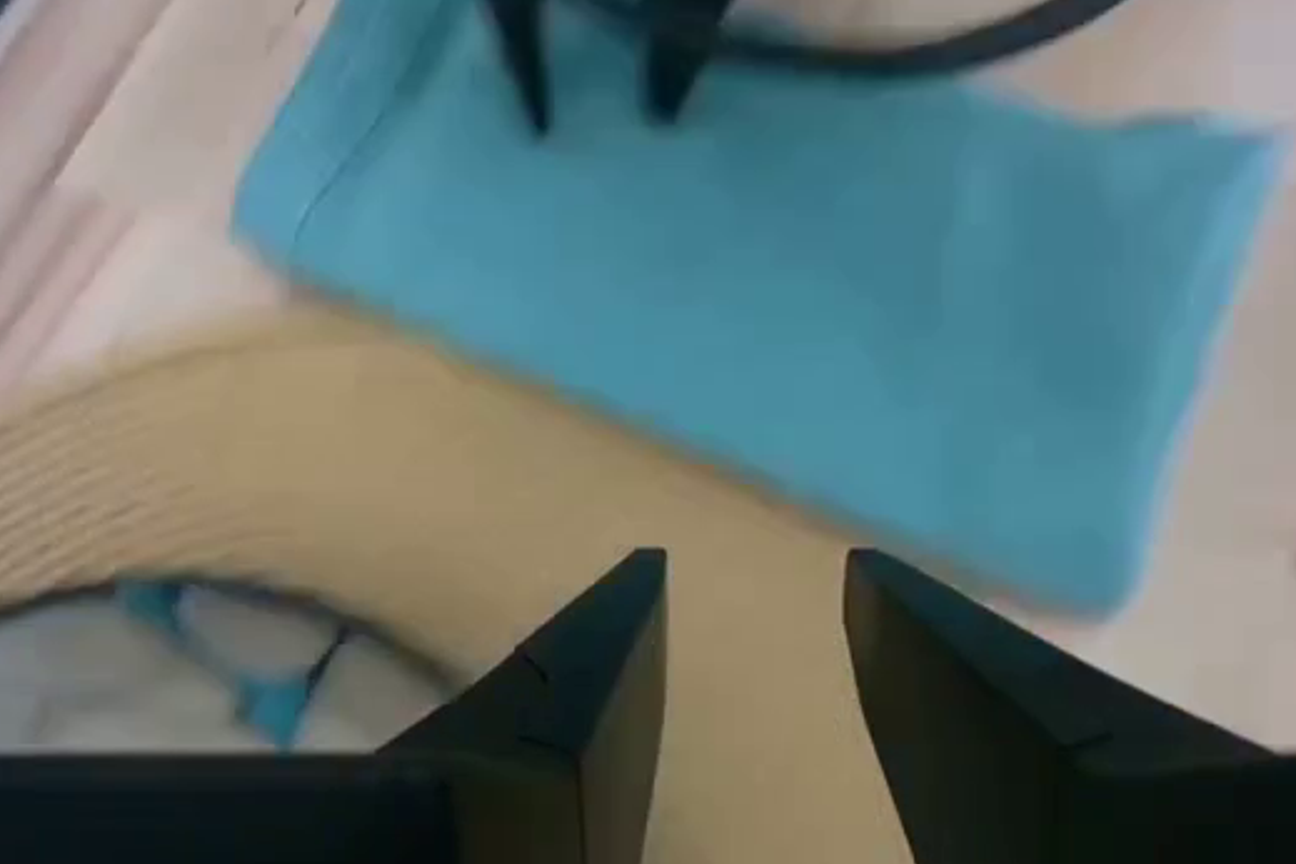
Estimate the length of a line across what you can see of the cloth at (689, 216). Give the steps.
Real size ≈ 24.1 cm
Edge pixels: (298, 87), (1194, 383)
Apparent size = √((1194 − 298)² + (383 − 87)²) = 944 px
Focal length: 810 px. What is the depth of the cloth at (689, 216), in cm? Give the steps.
Depth = focal length × real size / apparent size = 810 × 24.1 / 944 = 20.7 cm
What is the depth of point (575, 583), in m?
0.19
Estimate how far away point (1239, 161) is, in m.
0.19
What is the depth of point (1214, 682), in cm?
17.6
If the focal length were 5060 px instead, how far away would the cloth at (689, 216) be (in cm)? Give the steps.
Depth = focal length × real size / apparent size = 5060 × 24.1 / 944 = 129.2 cm
